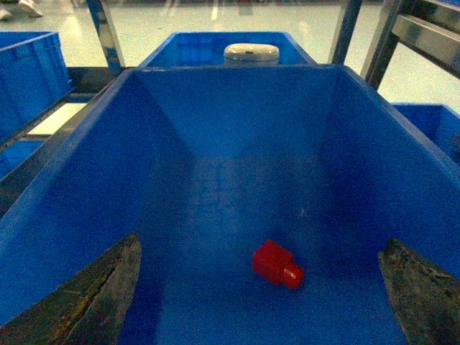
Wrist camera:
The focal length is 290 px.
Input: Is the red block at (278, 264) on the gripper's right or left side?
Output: Right.
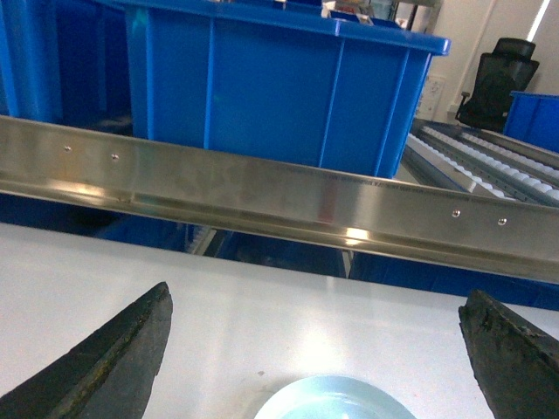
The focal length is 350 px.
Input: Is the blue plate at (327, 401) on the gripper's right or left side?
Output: Right.
